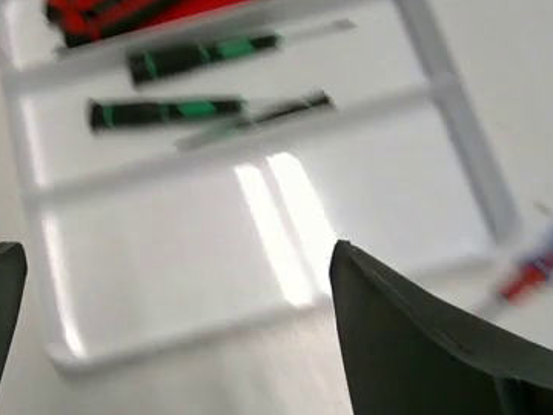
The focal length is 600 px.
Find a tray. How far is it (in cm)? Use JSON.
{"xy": [162, 245], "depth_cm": 36.4}
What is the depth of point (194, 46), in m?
0.385
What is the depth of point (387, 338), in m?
0.107
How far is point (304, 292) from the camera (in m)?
0.349
